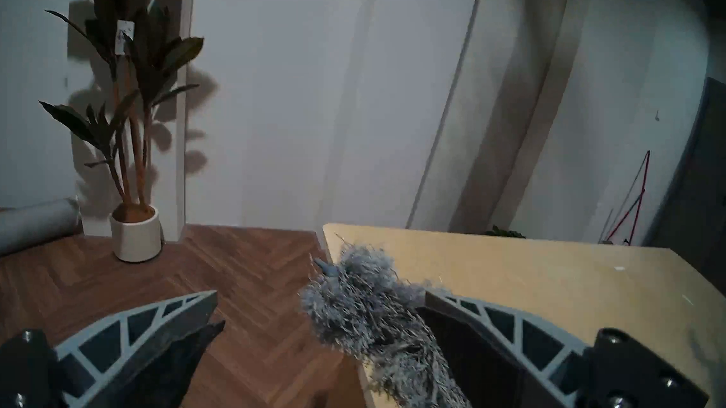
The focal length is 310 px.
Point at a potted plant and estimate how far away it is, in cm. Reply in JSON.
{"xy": [128, 33], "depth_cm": 101.9}
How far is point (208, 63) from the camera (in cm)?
143.1
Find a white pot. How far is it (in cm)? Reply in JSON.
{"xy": [136, 242], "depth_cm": 134.1}
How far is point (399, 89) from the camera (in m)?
1.492
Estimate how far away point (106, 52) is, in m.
1.028
